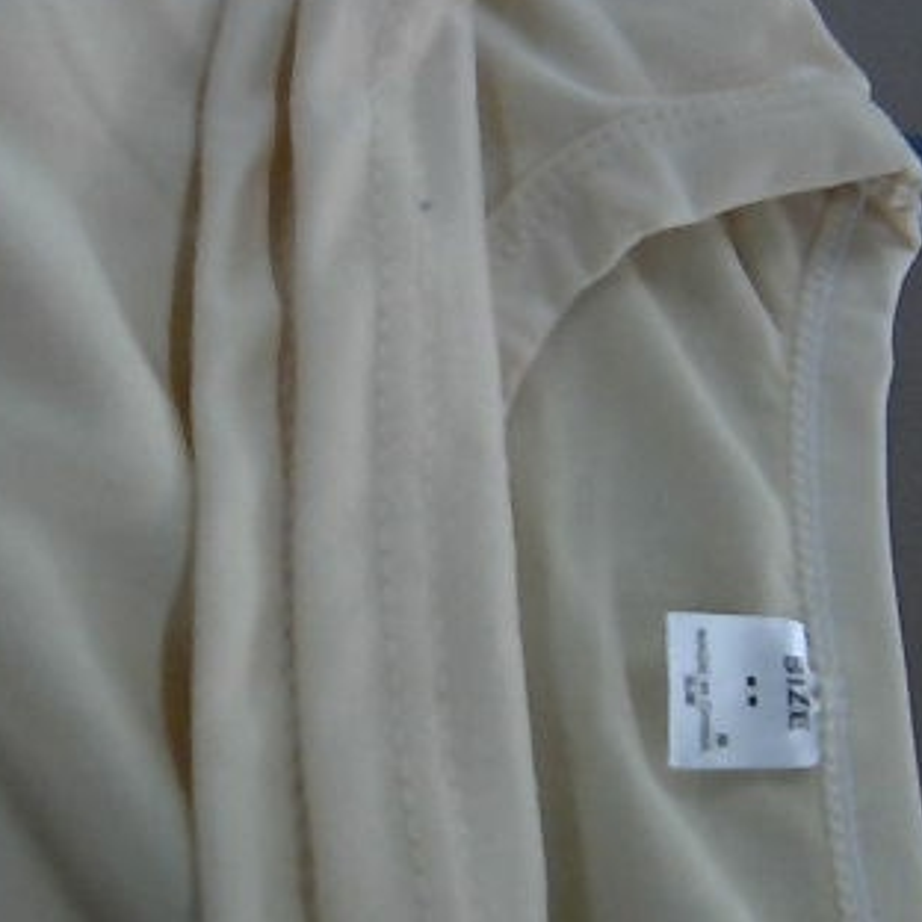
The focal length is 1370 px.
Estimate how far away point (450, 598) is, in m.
0.168
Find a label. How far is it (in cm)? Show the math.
Position in the image: (740, 669)
Edges: (740, 617), (744, 771)
Size in pixels = √((744 - 740)² + (771 - 617)²) = 154 px
Real size ≈ 2.0 cm
Distance from the camera = focal length · real size / size in pixels = 1370 · 2.0 / 154 = 17.8 cm
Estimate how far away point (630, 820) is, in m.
0.175
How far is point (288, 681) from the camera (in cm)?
16.1
